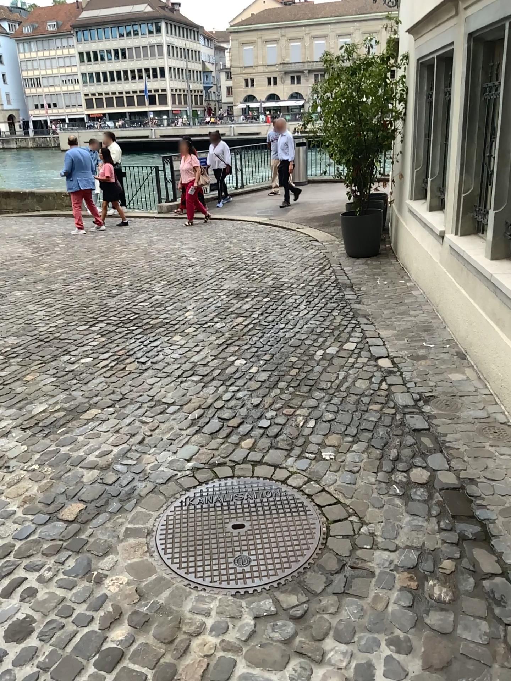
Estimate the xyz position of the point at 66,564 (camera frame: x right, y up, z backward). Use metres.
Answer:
(-0.73, -0.90, -2.19)

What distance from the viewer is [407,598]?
1.99 metres

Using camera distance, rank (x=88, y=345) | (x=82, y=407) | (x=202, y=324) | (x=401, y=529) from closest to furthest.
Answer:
1. (x=401, y=529)
2. (x=82, y=407)
3. (x=88, y=345)
4. (x=202, y=324)

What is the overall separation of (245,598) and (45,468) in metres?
1.35

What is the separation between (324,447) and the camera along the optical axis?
2.99 m

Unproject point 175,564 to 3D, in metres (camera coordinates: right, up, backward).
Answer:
(-0.30, -0.89, -2.18)

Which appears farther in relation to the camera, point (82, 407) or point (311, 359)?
point (311, 359)

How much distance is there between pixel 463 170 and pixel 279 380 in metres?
2.21

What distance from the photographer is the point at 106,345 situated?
4516mm

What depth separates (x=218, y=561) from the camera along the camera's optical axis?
86.3 inches

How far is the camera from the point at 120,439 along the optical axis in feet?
10.2

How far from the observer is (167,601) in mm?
2006

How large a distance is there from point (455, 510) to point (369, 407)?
102 centimetres

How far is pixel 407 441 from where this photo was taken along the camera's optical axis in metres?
2.99

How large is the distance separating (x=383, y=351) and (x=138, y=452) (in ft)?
6.80

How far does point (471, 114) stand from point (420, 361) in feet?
6.18

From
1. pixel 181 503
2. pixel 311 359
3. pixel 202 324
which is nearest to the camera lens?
pixel 181 503

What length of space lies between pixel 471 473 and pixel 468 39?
317cm

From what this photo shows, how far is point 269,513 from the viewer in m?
2.47

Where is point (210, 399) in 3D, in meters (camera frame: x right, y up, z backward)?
(-0.28, -0.42, -3.59)

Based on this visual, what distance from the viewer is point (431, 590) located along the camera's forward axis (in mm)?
2018

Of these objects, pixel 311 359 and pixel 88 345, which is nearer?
pixel 311 359

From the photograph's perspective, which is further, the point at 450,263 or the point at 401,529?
the point at 450,263
